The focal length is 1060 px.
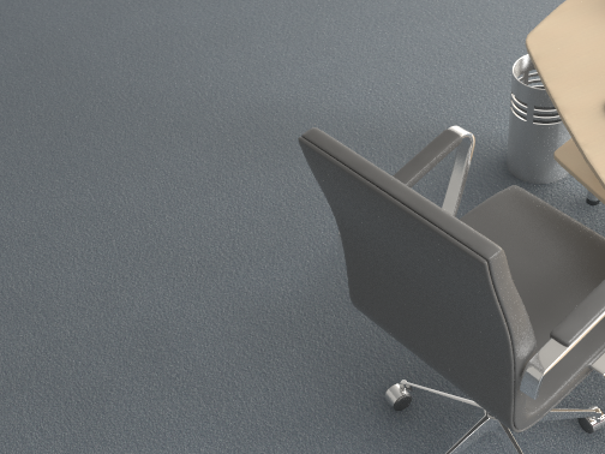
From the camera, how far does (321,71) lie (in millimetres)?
4043

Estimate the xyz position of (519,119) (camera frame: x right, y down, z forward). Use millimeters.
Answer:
(672, -334, 3345)

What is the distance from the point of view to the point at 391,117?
379 centimetres

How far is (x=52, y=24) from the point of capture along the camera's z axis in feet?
14.7

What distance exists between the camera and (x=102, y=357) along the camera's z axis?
121 inches

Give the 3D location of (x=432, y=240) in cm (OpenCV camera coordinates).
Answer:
(23, 2, 186)

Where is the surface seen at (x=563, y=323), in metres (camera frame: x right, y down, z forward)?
(0.50, 0.18, 2.05)

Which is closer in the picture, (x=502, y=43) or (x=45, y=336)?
(x=45, y=336)

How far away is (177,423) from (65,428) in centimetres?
31

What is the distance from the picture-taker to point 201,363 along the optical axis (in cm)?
302

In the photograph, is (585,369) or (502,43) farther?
(502,43)

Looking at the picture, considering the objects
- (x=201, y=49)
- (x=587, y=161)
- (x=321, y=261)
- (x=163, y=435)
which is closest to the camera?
(x=587, y=161)

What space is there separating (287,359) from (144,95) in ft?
4.78

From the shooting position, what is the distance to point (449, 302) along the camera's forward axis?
6.73 ft

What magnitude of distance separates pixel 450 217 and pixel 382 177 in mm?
163

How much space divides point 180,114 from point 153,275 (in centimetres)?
84

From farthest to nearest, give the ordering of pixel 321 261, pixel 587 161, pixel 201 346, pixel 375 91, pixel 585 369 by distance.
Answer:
pixel 375 91
pixel 321 261
pixel 201 346
pixel 587 161
pixel 585 369

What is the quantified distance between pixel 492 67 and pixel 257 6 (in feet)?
3.47

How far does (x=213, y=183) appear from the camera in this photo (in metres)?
3.61

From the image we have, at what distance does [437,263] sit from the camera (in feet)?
6.34

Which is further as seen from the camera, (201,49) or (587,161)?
(201,49)

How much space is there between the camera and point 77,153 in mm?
3797

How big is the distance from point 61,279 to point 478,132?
4.89 ft
